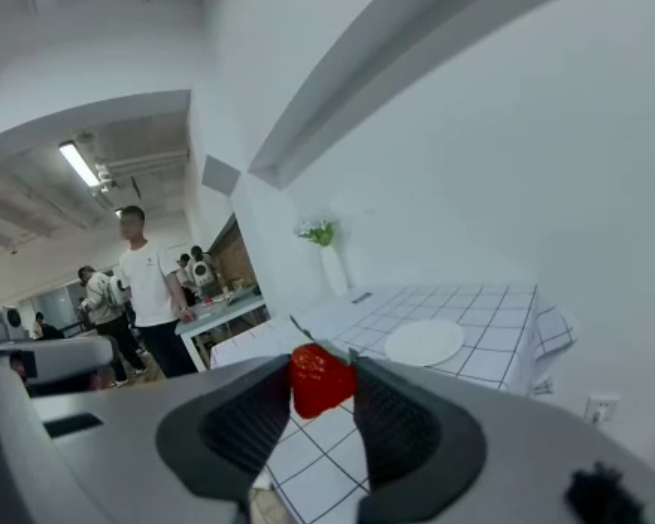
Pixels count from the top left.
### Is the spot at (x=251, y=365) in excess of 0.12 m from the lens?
No

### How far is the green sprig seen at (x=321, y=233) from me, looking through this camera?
0.820 m

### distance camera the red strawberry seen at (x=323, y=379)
0.103 m

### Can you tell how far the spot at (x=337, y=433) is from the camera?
0.271 m

